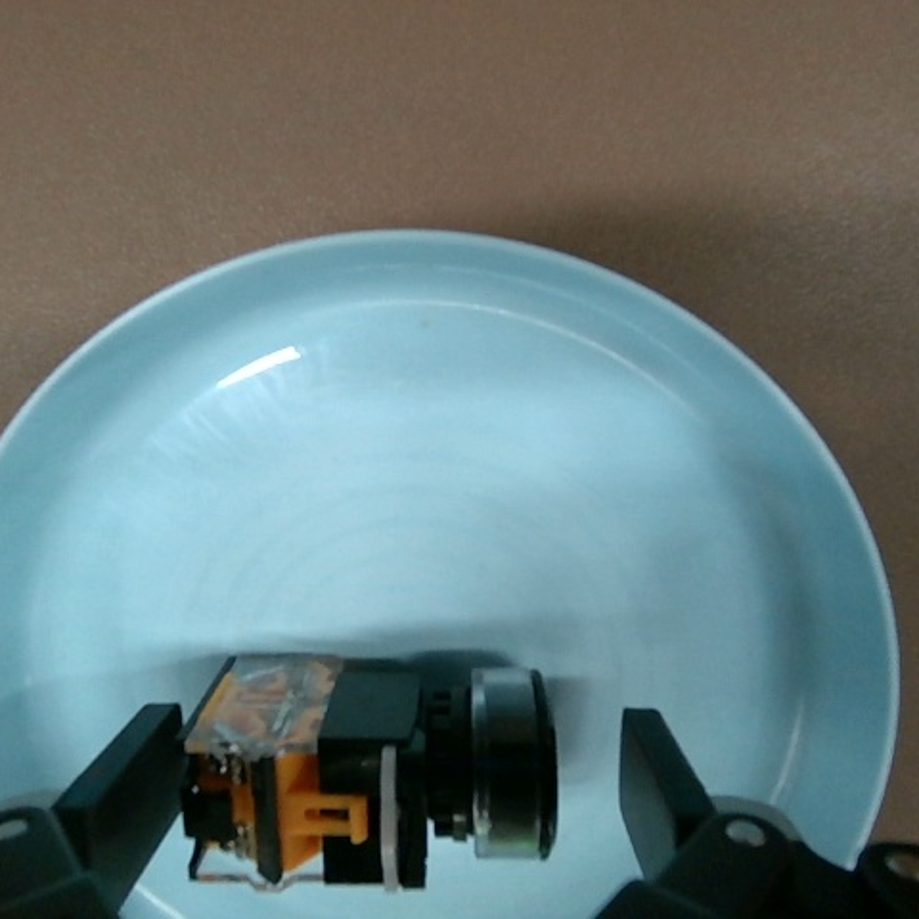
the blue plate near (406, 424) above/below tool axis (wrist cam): Up 2.8in
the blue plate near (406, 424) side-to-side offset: Right 0.1in
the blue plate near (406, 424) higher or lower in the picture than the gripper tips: Higher
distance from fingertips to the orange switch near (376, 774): 1.4in
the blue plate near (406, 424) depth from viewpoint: 5.7in
